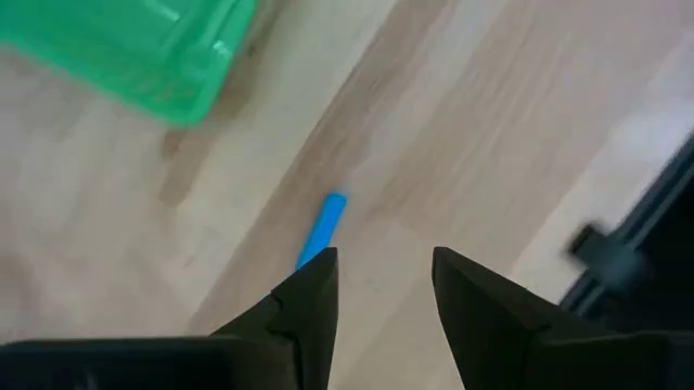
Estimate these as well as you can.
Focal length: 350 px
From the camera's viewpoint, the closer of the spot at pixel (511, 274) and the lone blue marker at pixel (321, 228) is the lone blue marker at pixel (321, 228).
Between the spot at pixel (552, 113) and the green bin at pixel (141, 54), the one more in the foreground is the green bin at pixel (141, 54).
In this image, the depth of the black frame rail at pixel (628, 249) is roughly 21.4cm.
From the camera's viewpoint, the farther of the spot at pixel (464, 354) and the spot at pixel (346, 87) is the spot at pixel (346, 87).
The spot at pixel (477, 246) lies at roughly 20.4cm from the camera.
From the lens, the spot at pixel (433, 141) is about 18.7cm away.
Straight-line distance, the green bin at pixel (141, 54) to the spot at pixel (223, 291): 12.3cm.
